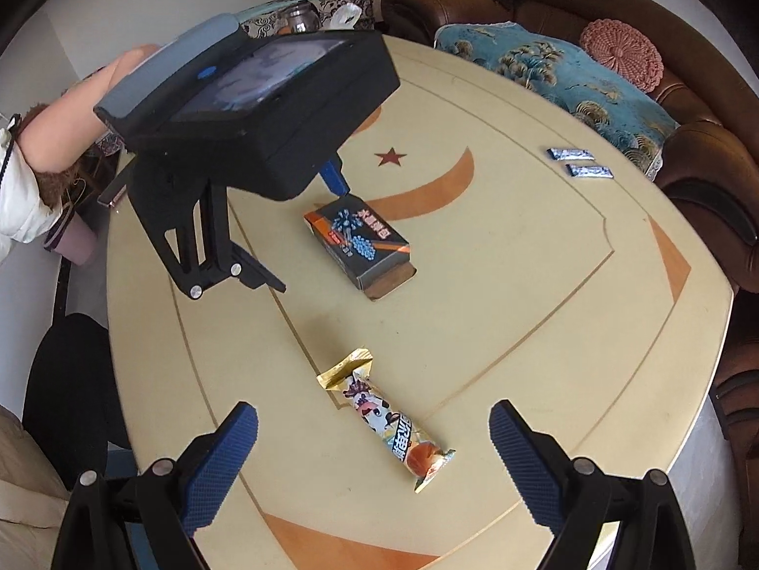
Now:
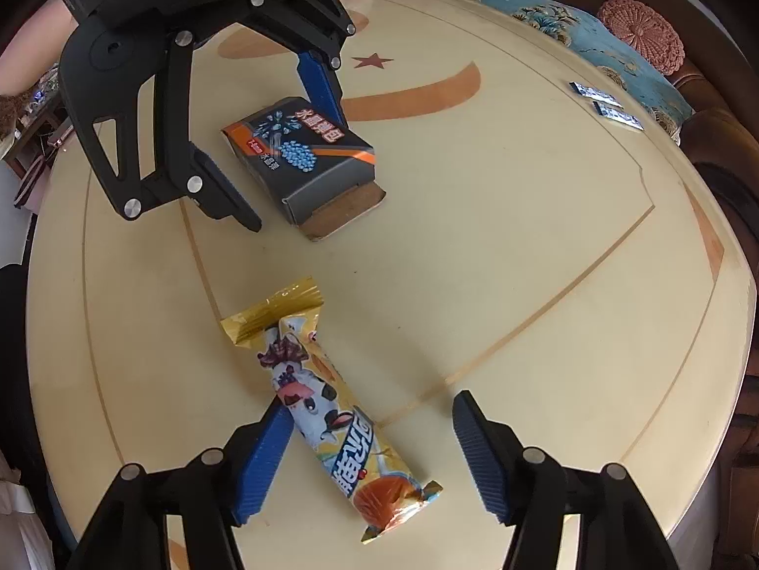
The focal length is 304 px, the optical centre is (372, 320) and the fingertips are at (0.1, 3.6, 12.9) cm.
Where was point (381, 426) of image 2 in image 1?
[417, 421]
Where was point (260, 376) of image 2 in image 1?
[342, 400]
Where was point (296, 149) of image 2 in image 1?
[361, 242]
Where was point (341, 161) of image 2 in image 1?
[390, 253]
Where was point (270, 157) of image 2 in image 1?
[346, 247]
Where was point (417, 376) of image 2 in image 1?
[439, 390]
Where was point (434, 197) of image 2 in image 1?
[447, 273]
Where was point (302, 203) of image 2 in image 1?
[367, 279]
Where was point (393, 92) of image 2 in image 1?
[410, 190]
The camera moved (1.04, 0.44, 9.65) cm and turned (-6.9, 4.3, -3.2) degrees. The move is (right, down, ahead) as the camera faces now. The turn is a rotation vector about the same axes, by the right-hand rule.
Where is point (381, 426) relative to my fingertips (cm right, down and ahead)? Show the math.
Same point in image 1: (417, 421)
Lens distortion: too large to triangulate
Depth by eye ≈ 12.1 cm
Right of the camera ≈ 0.4 cm
Down from the camera ≈ 4.4 cm
Offset = (right, down, depth) - fingertips = (0.4, 4.4, 12.1) - (0.1, 3.6, 12.9) = (0.3, 0.8, -0.8) cm
If I closed now, would that point be between the fingertips? yes
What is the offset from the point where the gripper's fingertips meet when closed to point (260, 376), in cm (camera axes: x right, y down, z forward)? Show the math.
Same point in image 1: (342, 400)
Lens distortion: too large to triangulate
Depth by eye ≈ 12.7 cm
Right of the camera ≈ -5.0 cm
Down from the camera ≈ 2.5 cm
Offset = (right, down, depth) - fingertips = (-5.0, 2.5, 12.7) - (0.1, 3.6, 12.9) = (-5.1, -1.1, -0.2) cm
If I closed now, would that point be between the fingertips? no
